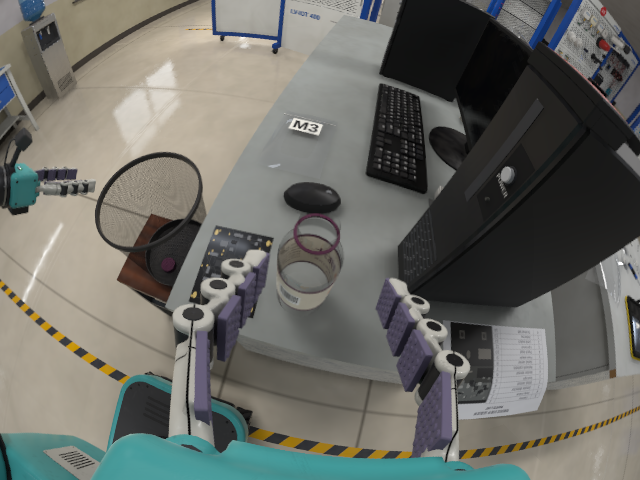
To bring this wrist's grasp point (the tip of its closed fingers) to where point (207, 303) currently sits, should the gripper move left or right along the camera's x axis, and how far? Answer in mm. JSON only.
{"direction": "left", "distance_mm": 48}

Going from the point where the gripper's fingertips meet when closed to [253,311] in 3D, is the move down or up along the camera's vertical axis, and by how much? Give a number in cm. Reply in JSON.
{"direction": "down", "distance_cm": 7.6}

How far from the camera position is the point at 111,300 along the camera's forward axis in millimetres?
1013

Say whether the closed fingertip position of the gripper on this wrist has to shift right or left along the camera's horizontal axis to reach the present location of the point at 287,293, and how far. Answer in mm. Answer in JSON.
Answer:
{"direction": "left", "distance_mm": 41}

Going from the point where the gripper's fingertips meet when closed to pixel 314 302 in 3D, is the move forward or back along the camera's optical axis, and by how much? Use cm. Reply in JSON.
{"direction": "forward", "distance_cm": 18.4}

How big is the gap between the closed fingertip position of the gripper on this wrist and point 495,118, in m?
0.248

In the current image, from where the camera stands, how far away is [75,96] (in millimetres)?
1744

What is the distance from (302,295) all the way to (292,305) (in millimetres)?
54

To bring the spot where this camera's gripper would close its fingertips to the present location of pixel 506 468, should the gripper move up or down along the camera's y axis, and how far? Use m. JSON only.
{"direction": "down", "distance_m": 0.016}

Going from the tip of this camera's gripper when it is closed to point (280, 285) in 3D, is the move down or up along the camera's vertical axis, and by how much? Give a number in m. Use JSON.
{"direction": "down", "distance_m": 0.024}

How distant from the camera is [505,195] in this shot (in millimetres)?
205

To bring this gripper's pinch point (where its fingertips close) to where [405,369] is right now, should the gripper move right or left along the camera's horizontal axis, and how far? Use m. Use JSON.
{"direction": "right", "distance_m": 0.034}

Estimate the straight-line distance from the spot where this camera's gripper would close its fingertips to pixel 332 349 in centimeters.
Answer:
26.6

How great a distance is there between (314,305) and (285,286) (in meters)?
0.063

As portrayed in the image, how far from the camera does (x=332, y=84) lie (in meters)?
0.734

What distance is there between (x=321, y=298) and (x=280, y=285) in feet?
0.173

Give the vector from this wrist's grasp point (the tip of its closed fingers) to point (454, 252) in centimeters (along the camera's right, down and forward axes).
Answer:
(15.2, -1.6, 14.1)

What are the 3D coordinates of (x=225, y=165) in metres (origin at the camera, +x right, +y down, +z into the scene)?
(-0.554, -0.437, 1.493)

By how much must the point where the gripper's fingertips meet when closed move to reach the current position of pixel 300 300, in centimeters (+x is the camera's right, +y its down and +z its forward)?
(-2.6, 4.2, 17.1)

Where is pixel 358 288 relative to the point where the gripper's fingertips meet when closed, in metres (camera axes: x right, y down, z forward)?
(0.059, 0.048, 0.285)
